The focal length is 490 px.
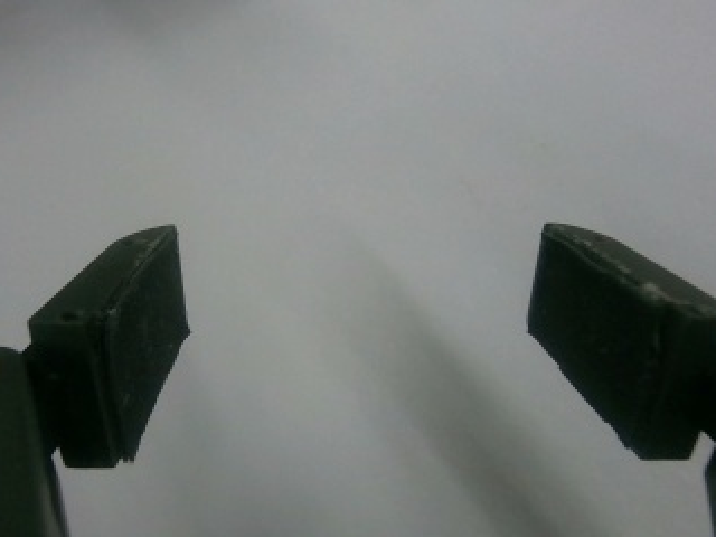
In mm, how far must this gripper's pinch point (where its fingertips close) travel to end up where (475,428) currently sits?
54

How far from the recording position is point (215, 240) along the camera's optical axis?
185mm

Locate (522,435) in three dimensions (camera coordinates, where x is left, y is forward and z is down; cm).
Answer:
(-4.4, 13.3, 4.5)

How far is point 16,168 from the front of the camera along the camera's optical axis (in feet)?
0.744

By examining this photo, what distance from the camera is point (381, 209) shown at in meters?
0.180

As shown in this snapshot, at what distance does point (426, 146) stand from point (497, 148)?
0.026m

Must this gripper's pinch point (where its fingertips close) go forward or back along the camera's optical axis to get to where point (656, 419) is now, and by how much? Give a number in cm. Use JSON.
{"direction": "back", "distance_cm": 3.8}

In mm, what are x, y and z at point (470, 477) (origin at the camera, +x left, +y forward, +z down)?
(-29, 130, 55)

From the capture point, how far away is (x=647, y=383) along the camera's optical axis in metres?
0.075

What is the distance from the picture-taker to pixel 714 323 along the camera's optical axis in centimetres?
7.0

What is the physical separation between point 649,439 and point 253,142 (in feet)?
0.589

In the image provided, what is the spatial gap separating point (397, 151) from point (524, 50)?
0.073 m

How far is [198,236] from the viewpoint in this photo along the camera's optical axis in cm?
18.8

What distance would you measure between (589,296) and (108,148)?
21.8 cm

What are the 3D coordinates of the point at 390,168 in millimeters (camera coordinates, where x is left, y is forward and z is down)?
(-12, 189, -38)

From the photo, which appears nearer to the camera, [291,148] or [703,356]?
[703,356]

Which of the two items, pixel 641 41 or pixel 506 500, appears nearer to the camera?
pixel 506 500

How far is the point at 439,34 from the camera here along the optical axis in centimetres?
22.3

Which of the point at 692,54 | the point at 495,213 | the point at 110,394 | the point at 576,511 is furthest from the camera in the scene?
the point at 692,54

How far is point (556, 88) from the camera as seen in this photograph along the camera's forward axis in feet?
0.641

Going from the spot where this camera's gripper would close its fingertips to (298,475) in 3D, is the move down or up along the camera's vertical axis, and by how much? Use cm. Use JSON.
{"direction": "down", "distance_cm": 5.2}

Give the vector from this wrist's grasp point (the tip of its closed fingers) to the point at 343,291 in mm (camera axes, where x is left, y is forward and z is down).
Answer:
(6, 52, 1)

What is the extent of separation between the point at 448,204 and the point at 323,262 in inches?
1.94

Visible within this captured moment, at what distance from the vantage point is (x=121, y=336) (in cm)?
7.1

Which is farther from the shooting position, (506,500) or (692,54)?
(692,54)

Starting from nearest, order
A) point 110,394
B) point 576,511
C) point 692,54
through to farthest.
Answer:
point 110,394 → point 576,511 → point 692,54

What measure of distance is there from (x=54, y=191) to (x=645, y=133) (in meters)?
0.244
